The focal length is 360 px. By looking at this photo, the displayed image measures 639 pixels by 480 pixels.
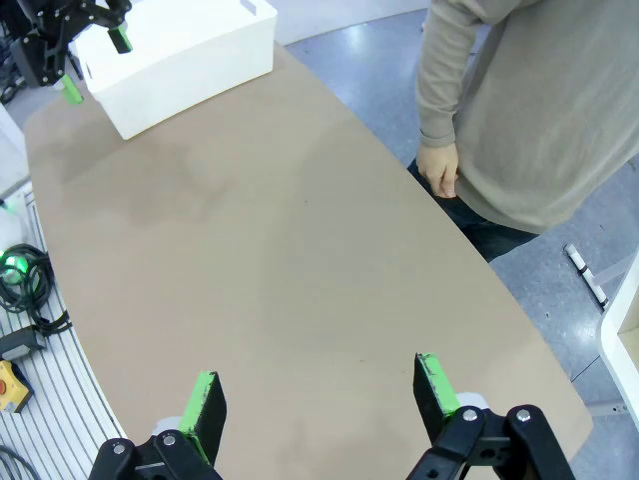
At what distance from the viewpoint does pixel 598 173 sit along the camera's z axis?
1.530 feet

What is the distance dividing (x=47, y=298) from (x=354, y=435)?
0.650m

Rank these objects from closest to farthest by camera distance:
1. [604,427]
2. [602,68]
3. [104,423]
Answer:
[602,68], [104,423], [604,427]

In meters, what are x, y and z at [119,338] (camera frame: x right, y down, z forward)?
(-0.291, 0.132, 0.466)

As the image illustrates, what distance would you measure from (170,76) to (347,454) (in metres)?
0.642

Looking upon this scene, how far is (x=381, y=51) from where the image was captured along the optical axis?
221.4cm

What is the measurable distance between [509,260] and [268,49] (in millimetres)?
1398

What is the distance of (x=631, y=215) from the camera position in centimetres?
170.4

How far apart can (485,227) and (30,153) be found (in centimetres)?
100.1

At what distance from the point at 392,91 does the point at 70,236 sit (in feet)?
6.534

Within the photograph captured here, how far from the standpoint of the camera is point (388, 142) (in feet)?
6.159

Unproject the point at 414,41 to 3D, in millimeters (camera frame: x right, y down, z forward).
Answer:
(701, -1502, 2307)

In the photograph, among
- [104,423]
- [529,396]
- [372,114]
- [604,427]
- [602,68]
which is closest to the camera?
[602,68]

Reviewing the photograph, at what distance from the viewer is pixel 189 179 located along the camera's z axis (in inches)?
22.52

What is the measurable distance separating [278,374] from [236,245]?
0.197 m

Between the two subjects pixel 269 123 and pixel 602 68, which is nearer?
pixel 602 68

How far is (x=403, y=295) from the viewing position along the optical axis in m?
0.519

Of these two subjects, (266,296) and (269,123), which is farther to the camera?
(269,123)

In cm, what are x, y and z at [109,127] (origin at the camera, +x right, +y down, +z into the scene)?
(-41.3, -23.6, 61.0)

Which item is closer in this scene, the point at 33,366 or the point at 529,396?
the point at 529,396

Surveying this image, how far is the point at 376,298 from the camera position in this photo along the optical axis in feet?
1.687

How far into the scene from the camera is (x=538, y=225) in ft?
2.058

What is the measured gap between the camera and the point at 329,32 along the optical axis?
2.271 m
